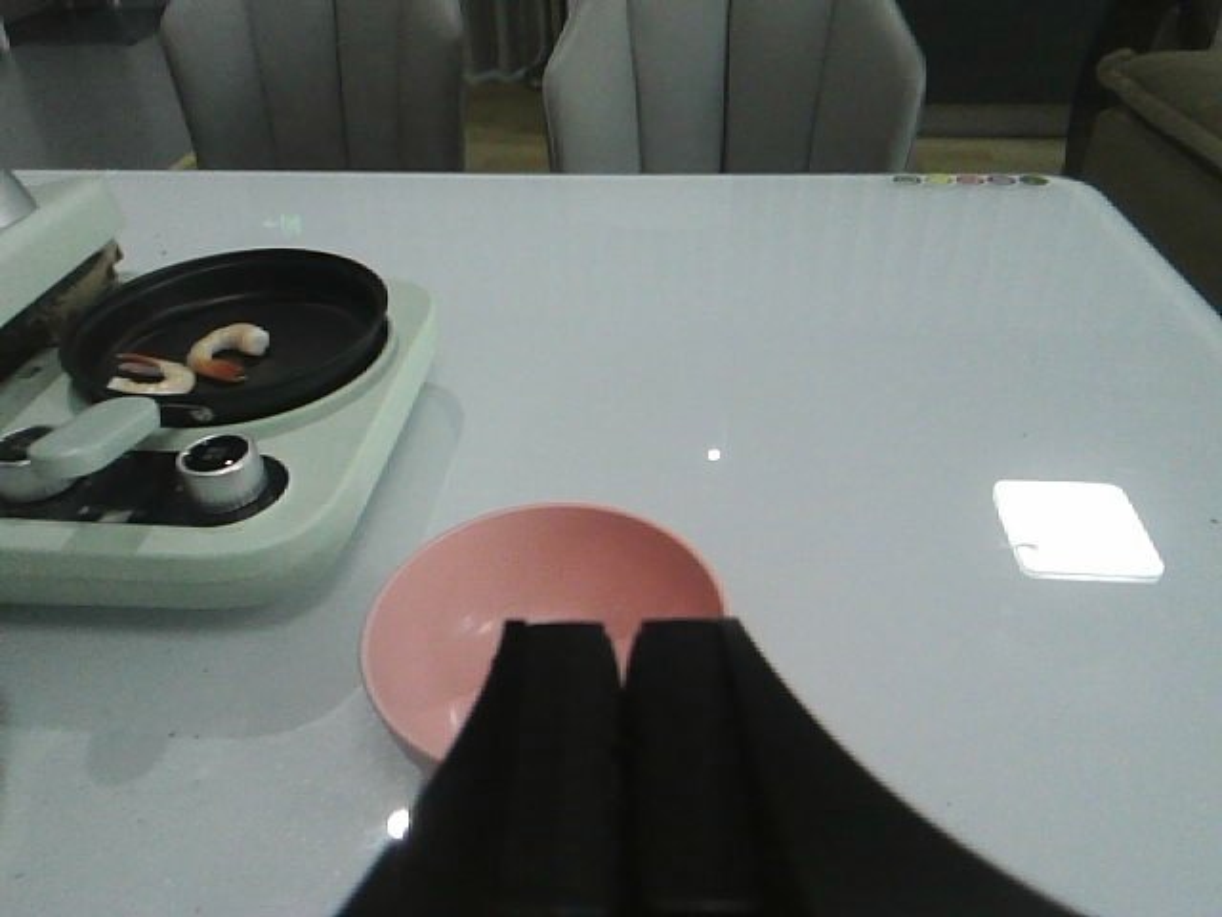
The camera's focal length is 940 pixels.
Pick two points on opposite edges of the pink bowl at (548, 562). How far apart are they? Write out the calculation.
Real size ≈ 13.0 cm
Edge pixels: (366, 683), (672, 535)
Size in the image = √((672 − 366)² + (683 − 535)²) = 340 px
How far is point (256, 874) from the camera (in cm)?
32.9
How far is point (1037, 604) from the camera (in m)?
0.425
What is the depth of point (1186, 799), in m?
0.342
